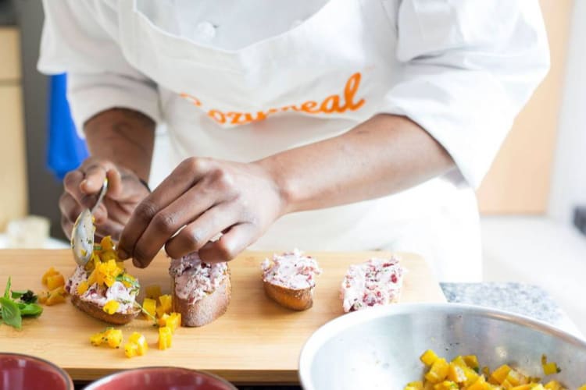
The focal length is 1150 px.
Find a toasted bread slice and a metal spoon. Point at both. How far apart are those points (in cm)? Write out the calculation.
Toasted bread slice: pixel (101, 313), depth ~ 126.4 cm
Metal spoon: pixel (85, 231), depth ~ 133.4 cm
Offset across the image ~ 9.4 cm
Depth offset = 133.4 - 126.4 = 7.0 cm
Straight-line distance = sqrt(offset across the image**2 + depth offset**2) = sqrt(9.4**2 + 7.0**2) = 11.7 cm
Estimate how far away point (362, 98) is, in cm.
148.7
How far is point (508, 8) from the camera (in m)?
1.355
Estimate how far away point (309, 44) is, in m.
1.418
